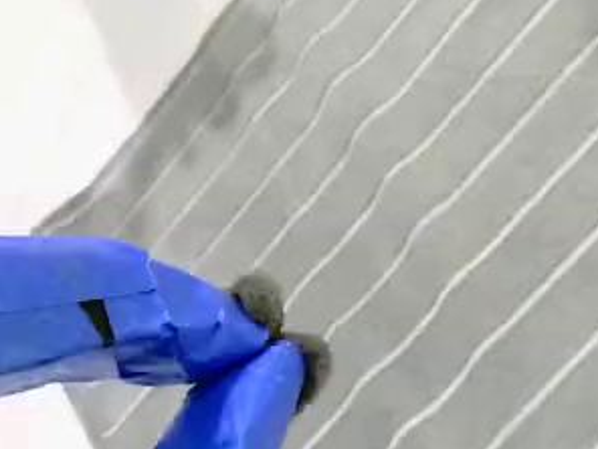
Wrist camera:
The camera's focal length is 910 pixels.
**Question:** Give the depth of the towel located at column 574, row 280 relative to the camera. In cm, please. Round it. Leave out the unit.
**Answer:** 28

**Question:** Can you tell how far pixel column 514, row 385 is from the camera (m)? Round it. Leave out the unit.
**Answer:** 0.28

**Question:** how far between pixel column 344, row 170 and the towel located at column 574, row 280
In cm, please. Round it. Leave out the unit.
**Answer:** 10

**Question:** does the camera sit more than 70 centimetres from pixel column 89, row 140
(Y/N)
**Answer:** N.

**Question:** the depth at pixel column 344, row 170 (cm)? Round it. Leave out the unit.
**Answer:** 34

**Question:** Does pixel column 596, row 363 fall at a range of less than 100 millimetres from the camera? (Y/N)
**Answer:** N.

